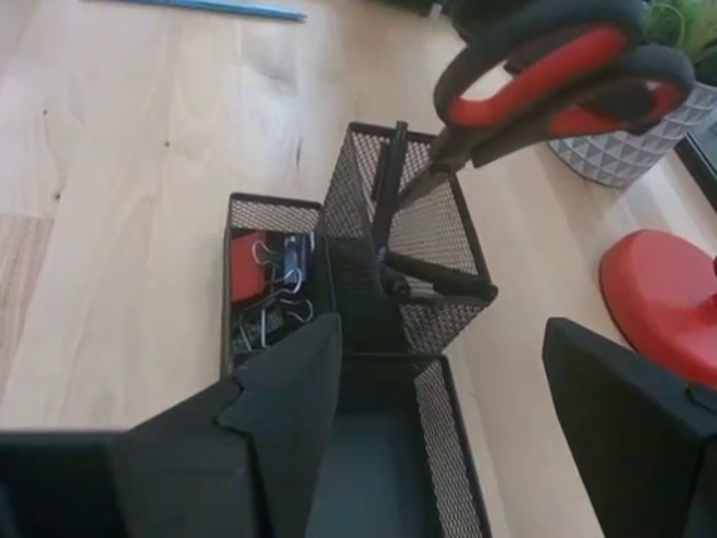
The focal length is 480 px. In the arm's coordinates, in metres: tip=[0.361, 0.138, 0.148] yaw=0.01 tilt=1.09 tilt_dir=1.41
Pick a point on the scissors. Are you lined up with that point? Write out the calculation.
Scissors: at (604, 103)
Where the gripper would land if lowered straight down: (314, 512)
Error right in the picture ≈ 0.047 m
Error up in the picture ≈ 0.084 m
Picture right, in the arm's axes = (cos(yaw), sin(yaw)) = (cos(0.01), sin(0.01)) = (1.000, 0.010)
Picture up, in the arm's axes = (-sin(yaw), cos(yaw)) = (-0.010, 1.000)
Move = error right · picture right + error up · picture up = 0.047 · (1.000, 0.010) + 0.084 · (-0.010, 1.000) = (0.046, 0.084) m
Target = tip + move = (0.361, 0.138) + (0.046, 0.084) = (0.407, 0.222) m
Length of the move = √(0.046² + 0.084²) = 0.096 m
Lined up (within 0.02 m)? 0.096 ≥ 0.02, so no
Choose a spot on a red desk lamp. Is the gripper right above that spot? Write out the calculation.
Red desk lamp: at (680, 293)
Where the gripper would land if lowered straight down: (314, 512)
Error right in the picture ≈ 0.271 m
Error up in the picture ≈ 0.178 m
Picture right, in the arm's axes = (cos(yaw), sin(yaw)) = (cos(0.01), sin(0.01)) = (1.000, 0.010)
Picture up, in the arm's axes = (-sin(yaw), cos(yaw)) = (-0.010, 1.000)
Move = error right · picture right + error up · picture up = 0.271 · (1.000, 0.010) + 0.178 · (-0.010, 1.000) = (0.269, 0.181) m
Target = tip + move = (0.361, 0.138) + (0.269, 0.181) = (0.630, 0.319) m
Length of the move = √(0.269² + 0.181²) = 0.324 m
Lined up (within 0.02 m)? 0.324 ≥ 0.02, so no
